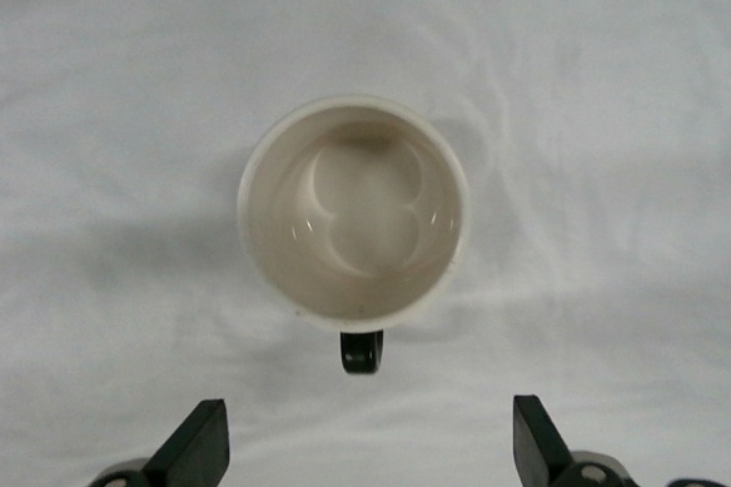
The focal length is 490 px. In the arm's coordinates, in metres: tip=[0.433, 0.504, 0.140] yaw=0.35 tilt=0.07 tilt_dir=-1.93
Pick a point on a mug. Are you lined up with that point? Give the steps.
Mug: at (352, 202)
Where the gripper would land: (385, 333)
Gap right in the image ≈ -0.022 m
Gap up in the image ≈ 0.055 m
Image right, in the arm's axes = (cos(yaw), sin(yaw)) = (cos(0.35), sin(0.35)) = (0.939, 0.343)
Image up, in the arm's axes = (-sin(yaw), cos(yaw)) = (-0.343, 0.939)
Move = gap right · image right + gap up · image up = -0.022 · (0.939, 0.343) + 0.055 · (-0.343, 0.939) = (-0.040, 0.044) m
Goal = tip + move = (0.433, 0.504) + (-0.040, 0.044) = (0.393, 0.548) m
Distance to move = √((-0.040)² + 0.044²) = 0.059 m
Lined up (within 0.02 m)? 0.059 ≥ 0.02, so no
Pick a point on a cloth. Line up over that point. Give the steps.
Cloth: at (607, 74)
Where the gripper would land: (385, 333)
Gap right in the image ≈ 0.120 m
Gap up in the image ≈ 0.124 m
Image right, in the arm's axes = (cos(yaw), sin(yaw)) = (cos(0.35), sin(0.35)) = (0.939, 0.343)
Image up, in the arm's axes = (-sin(yaw), cos(yaw)) = (-0.343, 0.939)
Move = gap right · image right + gap up · image up = 0.120 · (0.939, 0.343) + 0.124 · (-0.343, 0.939) = (0.070, 0.158) m
Goal = tip + move = (0.433, 0.504) + (0.070, 0.158) = (0.503, 0.662) m
Distance to move = √(0.070² + 0.158²) = 0.173 m
Lined up already (within 0.02 m)? 0.173 ≥ 0.02, so no
